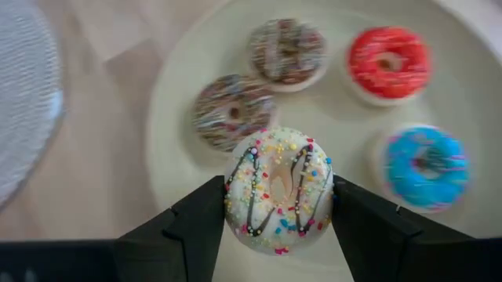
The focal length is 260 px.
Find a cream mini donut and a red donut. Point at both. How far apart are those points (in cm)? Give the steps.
Cream mini donut: at (278, 214), depth: about 8.6 cm
Red donut: at (389, 63), depth: about 13.9 cm
Difference across the image: about 9.5 cm
Depth difference = 13.9 - 8.6 = 5.3 cm
Straight-line distance = sqrt(difference across the image^2 + depth difference^2) = sqrt(9.5^2 + 5.3^2) = 10.9 cm
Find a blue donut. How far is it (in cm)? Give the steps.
Position in the image: (426, 175)
Opposite edges: (413, 204), (438, 129)
Span in pixels = sqrt((438 - 413)^2 + (204 - 129)^2) = 79 px
Actual span: about 4.1 cm
Depth = focal length * actual span / span in pixels = 260 * 4.1 / 79 = 13.5 cm
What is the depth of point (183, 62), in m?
0.15
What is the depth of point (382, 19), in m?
0.15
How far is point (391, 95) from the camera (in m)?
0.14
